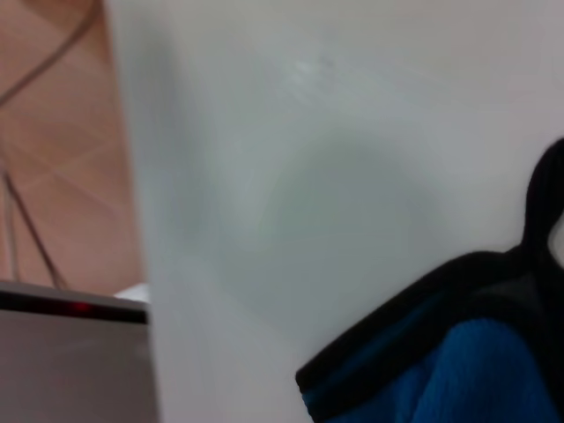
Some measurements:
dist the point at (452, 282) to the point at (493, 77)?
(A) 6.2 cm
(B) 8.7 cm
(B)

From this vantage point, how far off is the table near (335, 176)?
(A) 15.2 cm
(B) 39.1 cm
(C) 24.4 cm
(C)

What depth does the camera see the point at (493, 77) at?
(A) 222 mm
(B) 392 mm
(A)

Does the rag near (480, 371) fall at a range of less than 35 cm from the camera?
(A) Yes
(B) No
(A)

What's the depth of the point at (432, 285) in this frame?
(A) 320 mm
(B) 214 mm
(B)

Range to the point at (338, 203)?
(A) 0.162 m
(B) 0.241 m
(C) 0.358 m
(B)

